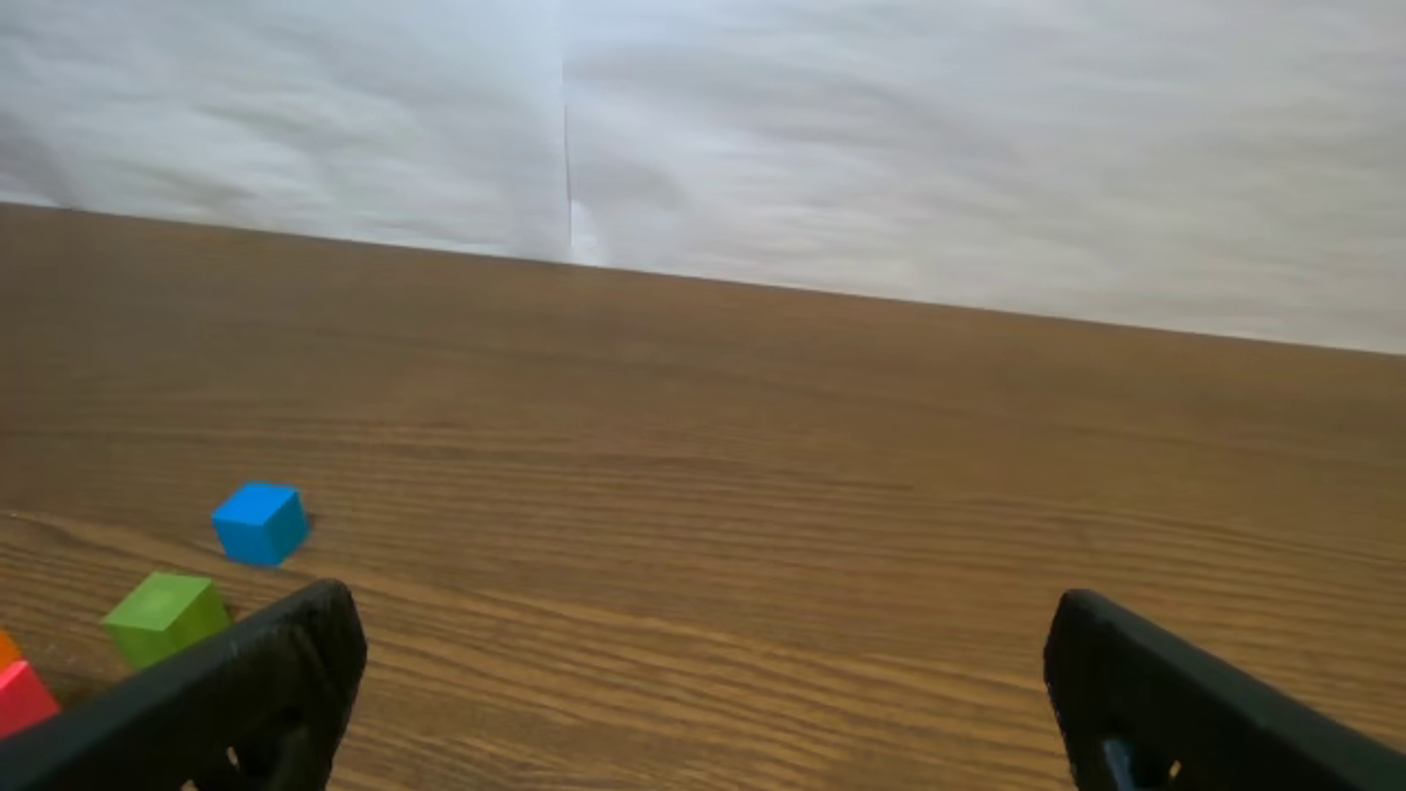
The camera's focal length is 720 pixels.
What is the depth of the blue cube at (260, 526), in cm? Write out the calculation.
Real size ≈ 3.7 cm
Edge pixels: (260, 484), (260, 563)
Apparent size = 563 - 484 = 79 px
Distance from the camera = focal length * real size / apparent size = 720 * 3.7 / 79 = 33.7 cm
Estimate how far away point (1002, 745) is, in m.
0.273
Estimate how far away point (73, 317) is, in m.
0.534
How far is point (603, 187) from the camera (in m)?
0.616
